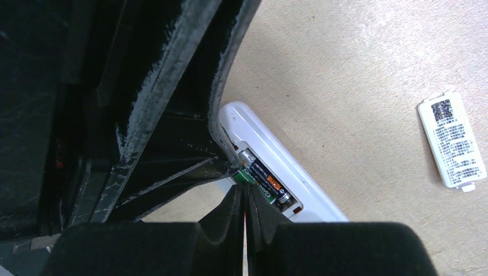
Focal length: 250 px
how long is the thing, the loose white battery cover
approximately 56 millimetres
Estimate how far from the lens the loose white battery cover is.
approximately 151 millimetres
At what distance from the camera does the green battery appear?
approximately 151 millimetres
